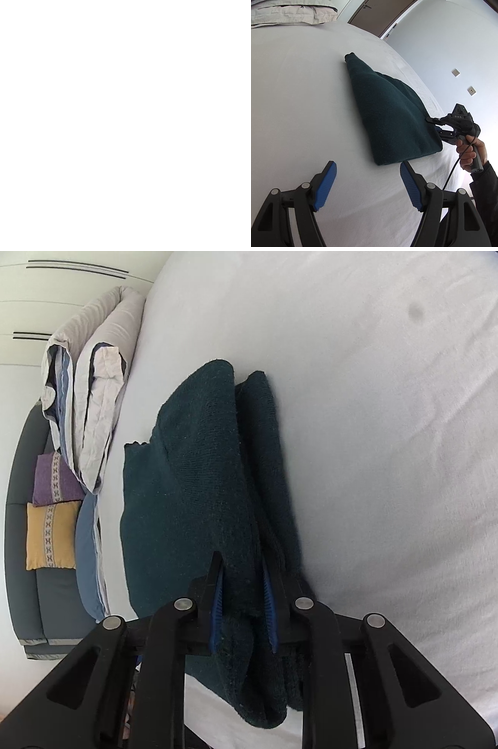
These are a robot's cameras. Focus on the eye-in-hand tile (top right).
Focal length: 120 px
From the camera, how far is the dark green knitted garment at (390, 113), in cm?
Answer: The camera is 22.0 cm from the dark green knitted garment at (390, 113).
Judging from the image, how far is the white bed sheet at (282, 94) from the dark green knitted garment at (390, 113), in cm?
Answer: Estimated: 19.8 cm.
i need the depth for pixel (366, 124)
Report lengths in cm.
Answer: Its depth is about 20.6 cm.
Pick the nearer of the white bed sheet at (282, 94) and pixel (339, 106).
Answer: That's the white bed sheet at (282, 94).
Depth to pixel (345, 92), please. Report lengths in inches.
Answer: Pixel (345, 92) sits about 9.3 in away.
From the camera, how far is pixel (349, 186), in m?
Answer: Approximately 0.136 m.
